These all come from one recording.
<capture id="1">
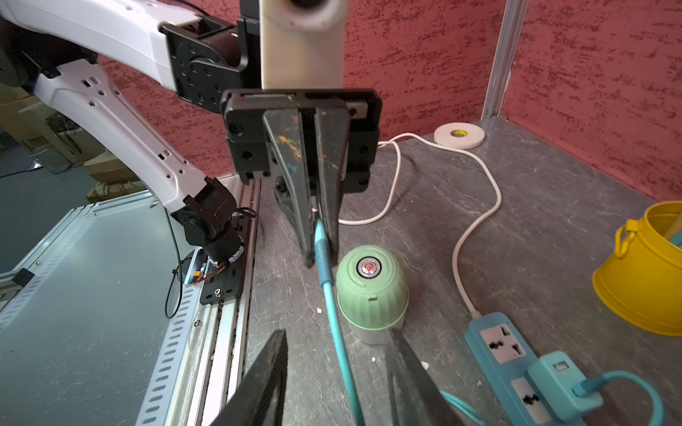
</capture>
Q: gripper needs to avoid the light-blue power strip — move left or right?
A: left
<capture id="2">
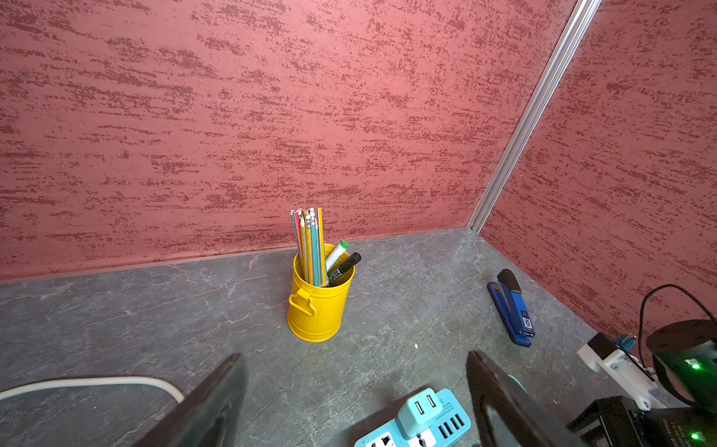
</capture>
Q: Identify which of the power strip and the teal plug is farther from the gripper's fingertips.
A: the power strip
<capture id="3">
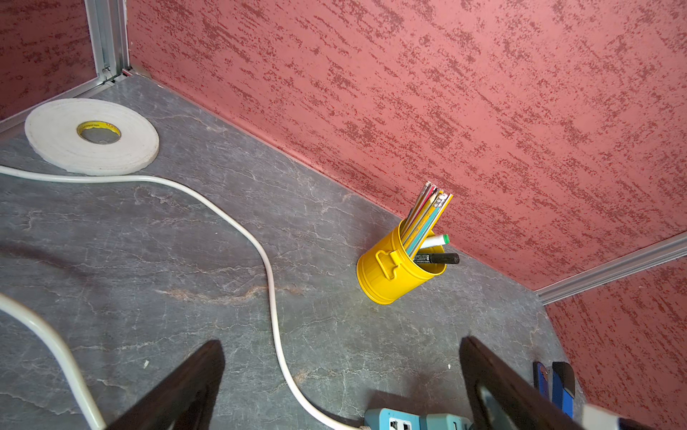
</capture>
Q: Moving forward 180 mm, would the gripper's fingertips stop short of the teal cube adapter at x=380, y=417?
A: no
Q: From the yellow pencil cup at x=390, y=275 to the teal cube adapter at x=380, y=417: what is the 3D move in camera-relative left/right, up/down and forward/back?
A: 27 mm left / 134 mm down / 81 mm back
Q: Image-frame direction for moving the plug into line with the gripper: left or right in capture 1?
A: left
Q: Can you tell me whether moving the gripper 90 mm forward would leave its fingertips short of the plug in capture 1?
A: no
